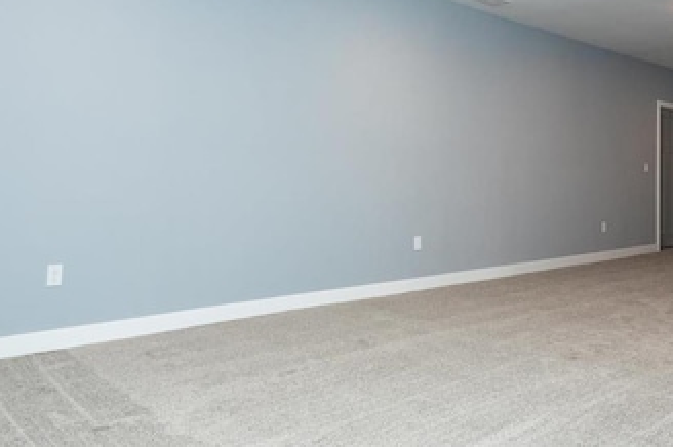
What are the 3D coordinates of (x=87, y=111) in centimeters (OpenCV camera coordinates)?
(-143, -67, 399)

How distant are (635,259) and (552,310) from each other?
3461mm

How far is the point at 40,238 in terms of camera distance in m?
3.90

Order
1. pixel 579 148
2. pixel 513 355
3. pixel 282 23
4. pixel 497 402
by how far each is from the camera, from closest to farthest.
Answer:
pixel 497 402, pixel 513 355, pixel 282 23, pixel 579 148

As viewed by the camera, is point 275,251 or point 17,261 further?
point 275,251

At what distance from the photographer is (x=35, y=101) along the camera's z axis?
3827 mm

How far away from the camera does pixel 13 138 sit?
3.77 metres

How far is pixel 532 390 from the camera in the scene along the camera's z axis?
3.13m

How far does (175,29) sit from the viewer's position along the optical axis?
427cm

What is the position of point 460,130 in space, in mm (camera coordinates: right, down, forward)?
(1157, -865, 5947)

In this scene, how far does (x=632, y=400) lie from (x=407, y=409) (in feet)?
3.38

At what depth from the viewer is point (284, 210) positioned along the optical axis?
4.85 m

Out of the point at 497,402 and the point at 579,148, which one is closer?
the point at 497,402

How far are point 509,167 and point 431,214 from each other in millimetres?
1194

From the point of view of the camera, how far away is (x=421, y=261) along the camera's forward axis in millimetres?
5773

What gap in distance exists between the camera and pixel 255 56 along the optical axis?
4623 mm

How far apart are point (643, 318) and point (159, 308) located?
329 cm

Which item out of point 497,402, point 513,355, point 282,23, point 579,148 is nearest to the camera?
point 497,402

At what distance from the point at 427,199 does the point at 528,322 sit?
1614mm

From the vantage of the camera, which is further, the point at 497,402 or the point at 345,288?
the point at 345,288

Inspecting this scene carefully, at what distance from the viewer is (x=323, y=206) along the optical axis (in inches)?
199

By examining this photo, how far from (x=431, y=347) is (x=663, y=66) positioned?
6557 mm

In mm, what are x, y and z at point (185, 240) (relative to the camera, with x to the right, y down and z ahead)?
(-947, 96, 4423)
